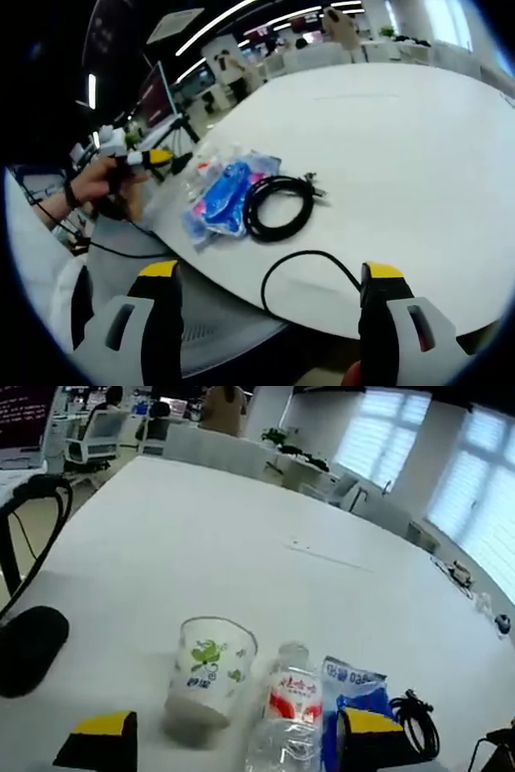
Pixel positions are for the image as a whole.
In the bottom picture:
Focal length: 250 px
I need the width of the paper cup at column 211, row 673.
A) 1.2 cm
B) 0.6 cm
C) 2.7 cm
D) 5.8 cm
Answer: D) 5.8 cm
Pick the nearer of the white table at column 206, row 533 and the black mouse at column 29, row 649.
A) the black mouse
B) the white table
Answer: A) the black mouse
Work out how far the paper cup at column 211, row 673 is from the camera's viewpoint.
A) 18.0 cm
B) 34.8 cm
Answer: A) 18.0 cm
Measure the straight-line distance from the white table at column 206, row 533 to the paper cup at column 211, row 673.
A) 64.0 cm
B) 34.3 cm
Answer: B) 34.3 cm
